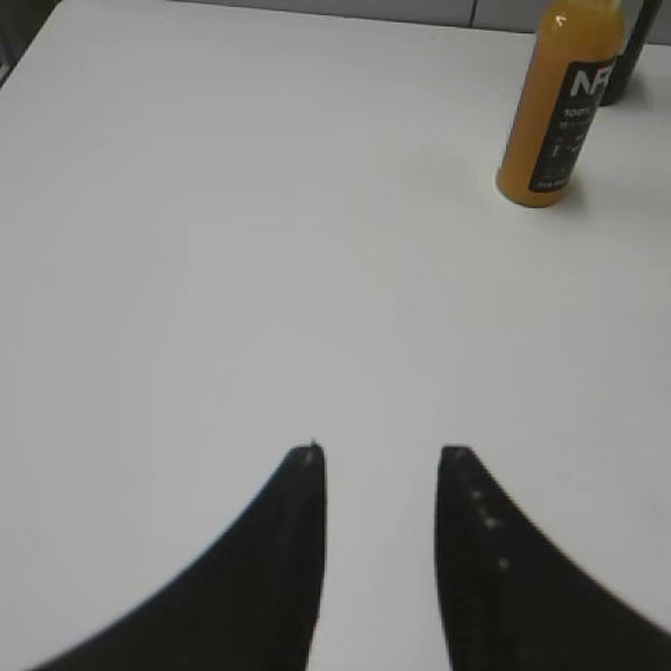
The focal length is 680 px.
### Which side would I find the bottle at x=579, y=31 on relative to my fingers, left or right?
right

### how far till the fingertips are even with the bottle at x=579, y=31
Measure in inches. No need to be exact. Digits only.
12

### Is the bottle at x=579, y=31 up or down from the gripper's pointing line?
up

